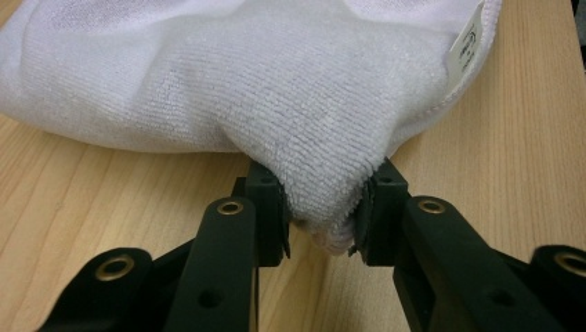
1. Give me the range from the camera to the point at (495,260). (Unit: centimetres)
5.6cm
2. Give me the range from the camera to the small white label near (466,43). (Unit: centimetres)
10.4cm
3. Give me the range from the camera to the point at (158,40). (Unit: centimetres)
10.8cm
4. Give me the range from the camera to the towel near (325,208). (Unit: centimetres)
8.5cm
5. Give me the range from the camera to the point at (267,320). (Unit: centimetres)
11.3cm
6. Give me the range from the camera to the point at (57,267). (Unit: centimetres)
12.4cm
